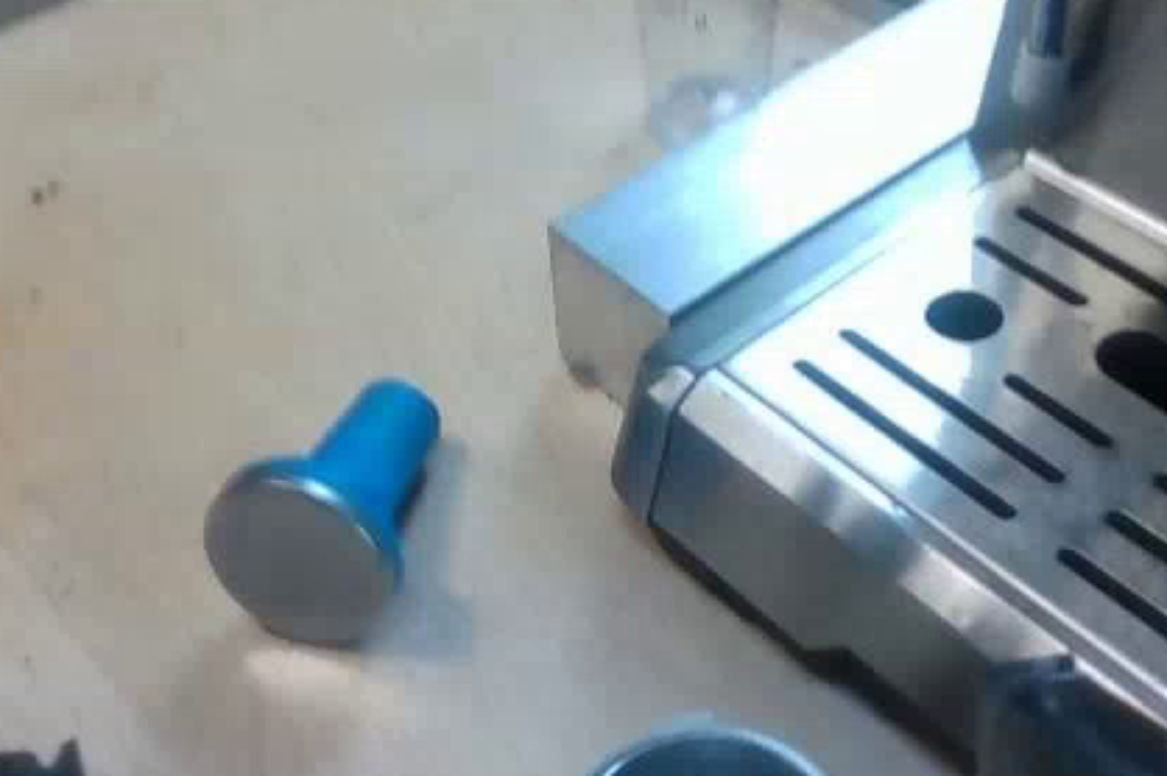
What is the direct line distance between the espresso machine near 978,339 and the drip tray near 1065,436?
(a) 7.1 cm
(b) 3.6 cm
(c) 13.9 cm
(b) 3.6 cm
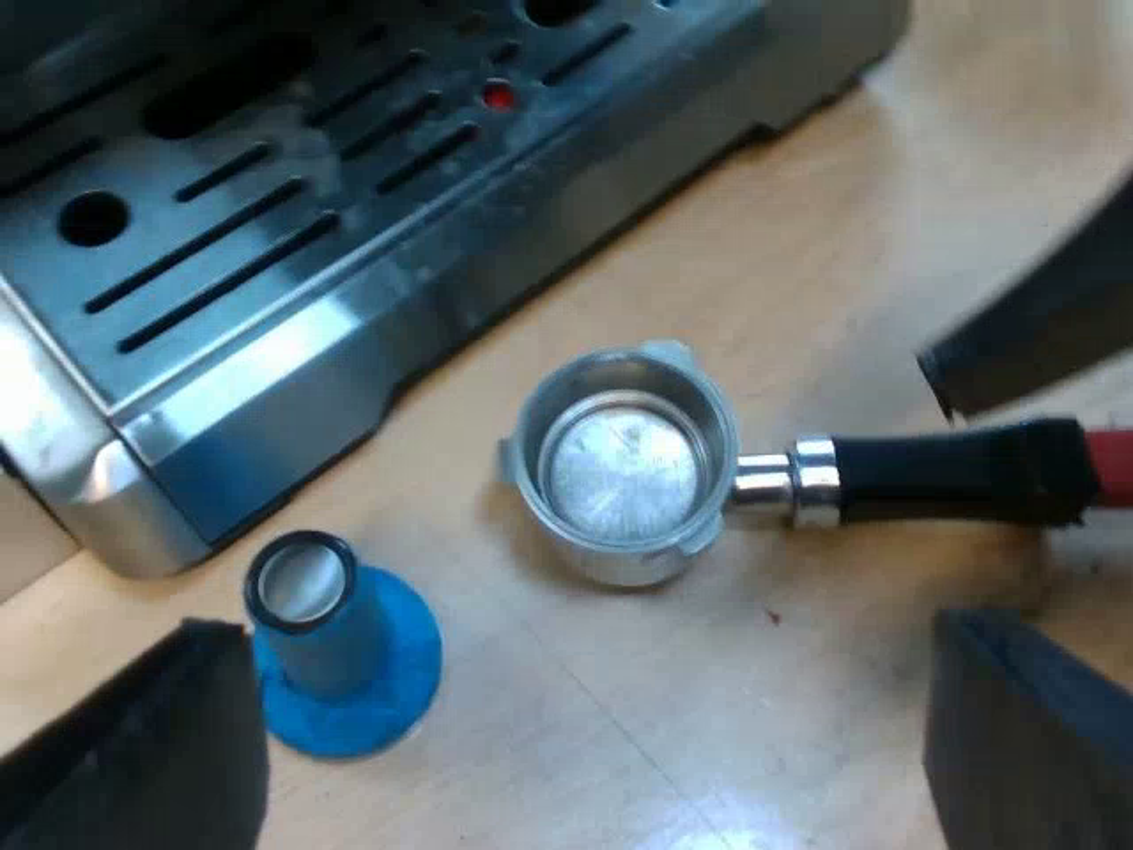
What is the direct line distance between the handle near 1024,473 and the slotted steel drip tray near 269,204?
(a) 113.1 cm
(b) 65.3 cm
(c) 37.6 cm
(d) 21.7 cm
(d) 21.7 cm
